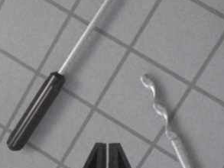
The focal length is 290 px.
How much distance separates the camera from the screwdriver near (56, 80)? Roughly is fine. Tell me briefly.

Roughly 20 cm from the viewpoint.

depth of the point at (165, 126)
Roughly is fine. Tell me briefly.

About 20 cm.

How far back from the lens is the point at (155, 45)? Roughly is fine. Tell me briefly.

Approximately 20 cm.

How far back from the lens is the point at (207, 93)? Roughly is fine. Tell me briefly.

Its depth is about 20 cm.

In this photo, does the point at (4, 143) lie less than 30 cm from the point the shot was taken from? Reply YES or NO.

YES

Could you check if the point at (79, 125) is closer to the camera than 11 cm? Reply YES or NO.

NO

The point at (127, 122) is how far from the camera? Roughly is fine. Tell me briefly.

Roughly 21 cm.

how far is the screwdriver near (56, 80) from the point at (4, 143) in real life
Roughly is fine. Tell me briefly.

About 7 cm apart.

